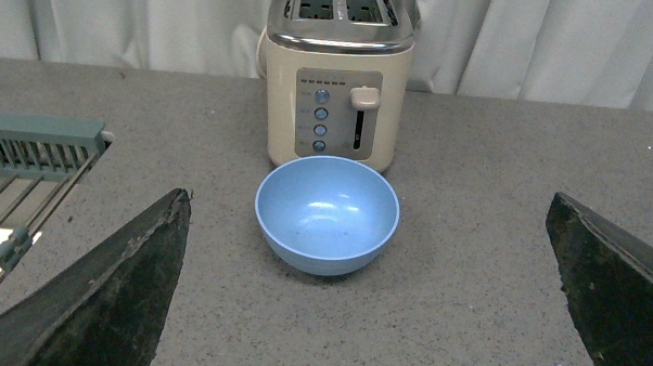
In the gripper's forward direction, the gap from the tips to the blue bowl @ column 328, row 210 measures 278 millimeters.
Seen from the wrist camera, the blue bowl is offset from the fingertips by 5 millimeters to the left.
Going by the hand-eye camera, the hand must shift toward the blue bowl down.
